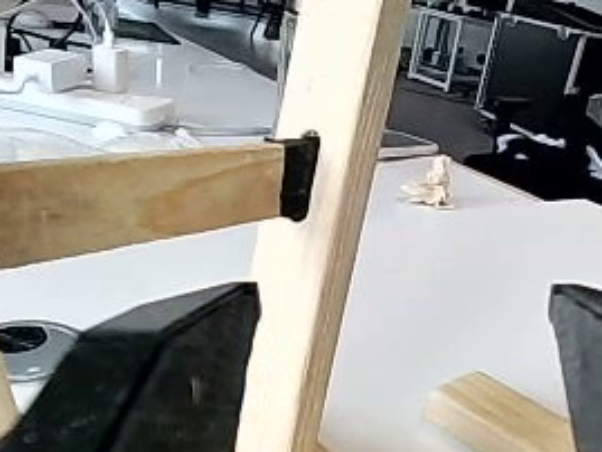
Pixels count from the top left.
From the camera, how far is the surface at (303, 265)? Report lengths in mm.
Roughly 236 mm.
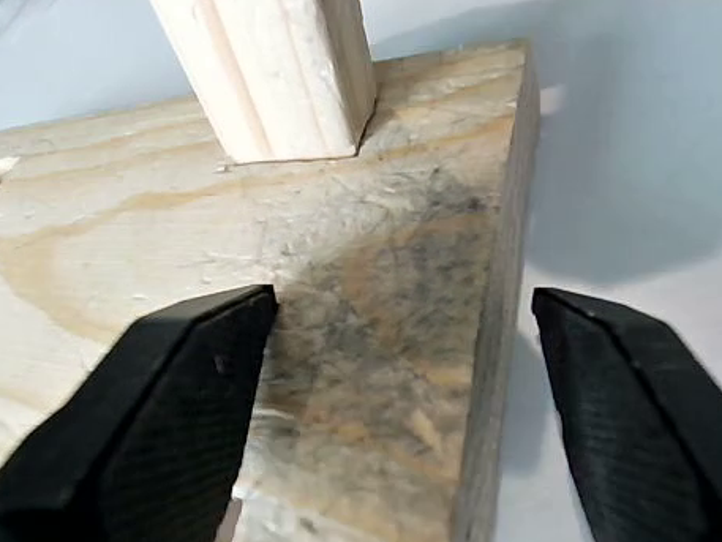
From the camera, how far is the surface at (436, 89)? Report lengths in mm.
Roughly 122 mm.
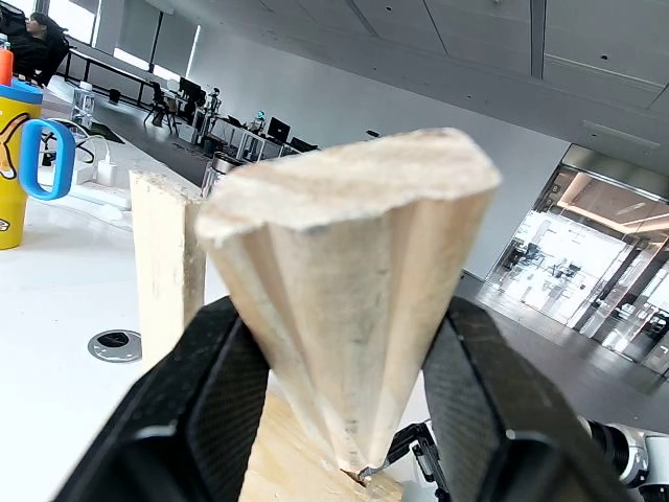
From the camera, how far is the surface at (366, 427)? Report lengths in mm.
Roughly 101 mm.
